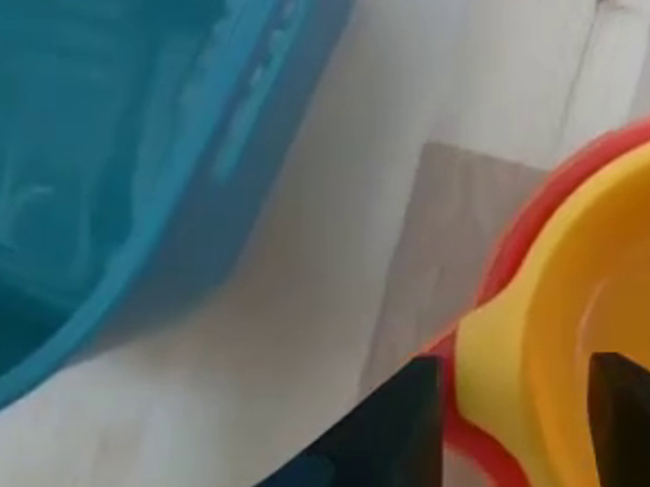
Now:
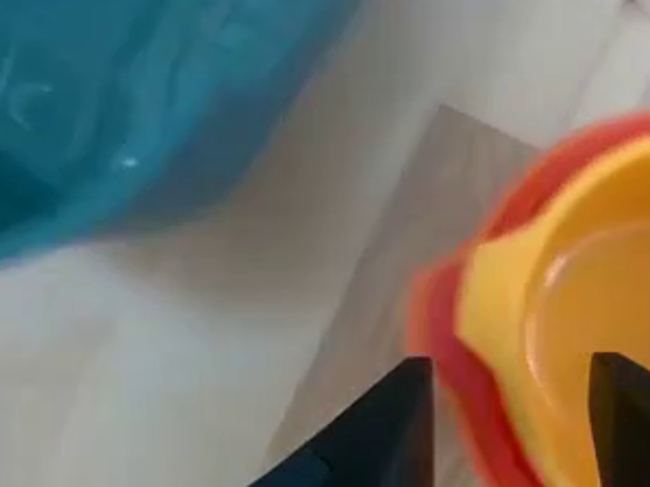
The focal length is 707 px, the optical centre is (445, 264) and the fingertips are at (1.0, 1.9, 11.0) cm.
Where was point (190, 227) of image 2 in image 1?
[198, 316]
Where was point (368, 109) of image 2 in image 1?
[358, 160]
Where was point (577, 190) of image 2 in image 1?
[575, 216]
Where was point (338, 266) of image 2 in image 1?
[356, 334]
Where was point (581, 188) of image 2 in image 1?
[580, 213]
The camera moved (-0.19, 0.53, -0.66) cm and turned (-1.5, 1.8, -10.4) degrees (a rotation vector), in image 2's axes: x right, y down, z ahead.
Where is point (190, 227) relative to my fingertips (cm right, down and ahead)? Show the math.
In image 1: (198, 316)
Lens distortion: small
With the camera's turn undone = (198, 316) rotated by (1.5, -1.8, 10.4) degrees = (169, 250)
Shift in y = 250 - 227 = 23 px
Pixels from centre = 250 - 264 = -14 px
Depth = (focal length × move down - pixels from centre × move ahead) / shift = (707 × 0.53 - (-14) × (-0.66)) / 23 = (374.71 - 9.24) / 23 = 365.47 / 23 = 15.9 cm
Right of the camera = (x - centre x) × depth / focal length = (190 - 445) × 15.9 / 707 = -5.7 cm
Down from the camera = (y - centre y) × depth / focal length = (227 - 264) × 15.9 / 707 = -0.8 cm
Offset = (right, down, depth) - fingertips = (-5.7, -0.8, 15.9) - (1.0, 1.9, 11.0) = (-6.7, -2.7, 4.9) cm
Between the fingers? no
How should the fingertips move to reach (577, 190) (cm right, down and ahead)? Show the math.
In image 1: (575, 216)
Lens distortion: small
With the camera's turn undone = (575, 216) rotated by (1.5, -1.8, 10.4) degrees = (561, 220)
Shift in y = 220 - 190 = 30 px
Pixels from centre = 220 - 264 = -44 px
Depth = (focal length × move down - pixels from centre × move ahead) / shift = (707 × 0.53 - (-44) × (-0.66)) / 30 = (374.71 - 29.04) / 30 = 345.67 / 30 = 11.5 cm
Right of the camera = (x - centre x) × depth / focal length = (577 - 445) × 11.5 / 707 = 2.1 cm
Down from the camera = (y - centre y) × depth / focal length = (190 - 264) × 11.5 / 707 = -1.2 cm
Offset = (right, down, depth) - fingertips = (2.1, -1.2, 11.5) - (1.0, 1.9, 11.0) = (1.1, -3.1, 0.5) cm
Between the fingers? no
